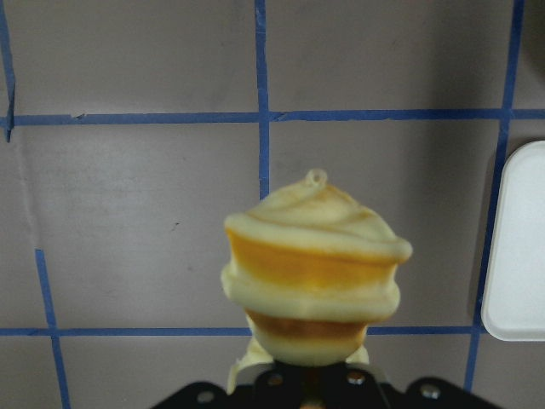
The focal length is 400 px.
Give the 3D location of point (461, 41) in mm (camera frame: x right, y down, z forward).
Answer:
(176, -154, 372)

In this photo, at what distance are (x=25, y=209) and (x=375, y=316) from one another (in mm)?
413

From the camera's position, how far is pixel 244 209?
16.39 inches

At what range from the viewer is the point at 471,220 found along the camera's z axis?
41.8 cm

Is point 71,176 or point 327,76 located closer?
point 327,76

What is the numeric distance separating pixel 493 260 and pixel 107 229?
0.42 m

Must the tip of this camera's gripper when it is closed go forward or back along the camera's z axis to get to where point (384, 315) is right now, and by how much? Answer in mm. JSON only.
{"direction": "back", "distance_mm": 27}

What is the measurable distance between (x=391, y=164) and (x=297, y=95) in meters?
0.12

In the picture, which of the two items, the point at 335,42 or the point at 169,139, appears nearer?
the point at 335,42

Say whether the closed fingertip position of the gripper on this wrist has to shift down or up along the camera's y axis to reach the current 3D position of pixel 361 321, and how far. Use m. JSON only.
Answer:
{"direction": "up", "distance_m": 0.019}

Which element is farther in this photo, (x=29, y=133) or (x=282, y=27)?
(x=29, y=133)

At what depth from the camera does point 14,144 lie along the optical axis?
15.71 inches

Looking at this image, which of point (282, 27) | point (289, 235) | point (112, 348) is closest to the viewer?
point (289, 235)

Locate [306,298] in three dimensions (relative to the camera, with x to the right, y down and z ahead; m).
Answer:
(0.010, 0.030, 0.126)

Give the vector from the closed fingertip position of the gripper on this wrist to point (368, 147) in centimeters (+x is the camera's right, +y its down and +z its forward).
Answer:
(8.3, -11.5, 23.8)

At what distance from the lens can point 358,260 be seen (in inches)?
5.09

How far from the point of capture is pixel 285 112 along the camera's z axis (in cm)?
39.0

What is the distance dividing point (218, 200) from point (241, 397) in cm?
31.2

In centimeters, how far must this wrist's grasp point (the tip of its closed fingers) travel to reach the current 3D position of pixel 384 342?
33.4

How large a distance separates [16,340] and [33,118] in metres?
0.26

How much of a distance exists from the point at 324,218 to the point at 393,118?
0.951 ft

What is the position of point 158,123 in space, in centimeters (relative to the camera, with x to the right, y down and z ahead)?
(-11.5, -8.0, 39.4)

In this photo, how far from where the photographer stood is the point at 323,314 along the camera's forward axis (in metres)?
0.13

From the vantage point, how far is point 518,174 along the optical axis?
402mm

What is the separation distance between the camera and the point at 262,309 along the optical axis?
0.416 feet

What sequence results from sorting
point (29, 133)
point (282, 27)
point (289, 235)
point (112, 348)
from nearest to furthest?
point (289, 235) → point (282, 27) → point (29, 133) → point (112, 348)

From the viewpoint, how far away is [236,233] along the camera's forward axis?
13.1 cm
